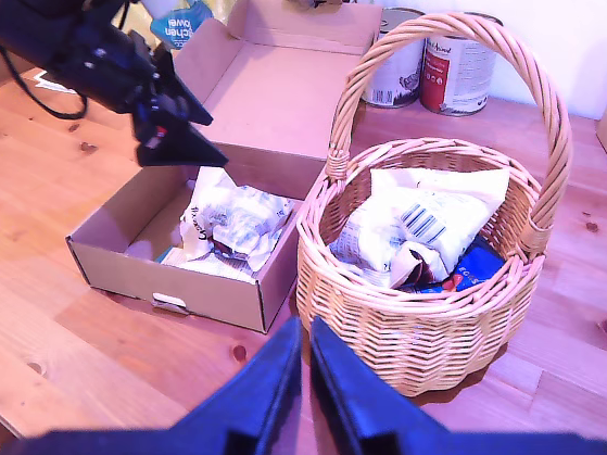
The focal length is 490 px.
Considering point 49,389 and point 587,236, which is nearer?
point 49,389

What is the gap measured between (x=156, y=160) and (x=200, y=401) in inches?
7.95

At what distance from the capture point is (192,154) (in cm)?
42.8

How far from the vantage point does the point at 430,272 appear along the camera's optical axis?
1.218 feet

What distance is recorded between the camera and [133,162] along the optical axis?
2.231 feet

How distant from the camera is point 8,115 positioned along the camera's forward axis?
0.802 m

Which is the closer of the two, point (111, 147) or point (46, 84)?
point (111, 147)

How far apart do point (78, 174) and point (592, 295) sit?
2.038 feet

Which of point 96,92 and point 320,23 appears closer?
point 96,92

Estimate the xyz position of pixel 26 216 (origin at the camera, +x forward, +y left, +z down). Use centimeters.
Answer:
(59.4, 33.5, -1.3)

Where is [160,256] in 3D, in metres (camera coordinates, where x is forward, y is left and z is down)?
(0.527, 0.154, 0.032)

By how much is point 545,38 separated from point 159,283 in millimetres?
635

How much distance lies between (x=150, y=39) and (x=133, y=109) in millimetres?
583

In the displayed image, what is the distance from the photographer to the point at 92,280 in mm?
488

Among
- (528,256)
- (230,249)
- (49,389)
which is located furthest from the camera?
(230,249)

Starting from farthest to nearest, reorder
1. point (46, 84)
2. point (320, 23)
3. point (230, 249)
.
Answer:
1. point (46, 84)
2. point (320, 23)
3. point (230, 249)

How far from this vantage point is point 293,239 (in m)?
0.467

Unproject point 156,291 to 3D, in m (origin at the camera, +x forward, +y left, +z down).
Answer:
(0.454, 0.136, 0.059)

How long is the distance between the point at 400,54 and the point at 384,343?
508mm

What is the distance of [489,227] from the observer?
482 mm

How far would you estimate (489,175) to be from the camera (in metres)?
0.403

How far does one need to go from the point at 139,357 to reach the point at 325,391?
0.375 m

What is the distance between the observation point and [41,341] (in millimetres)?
450
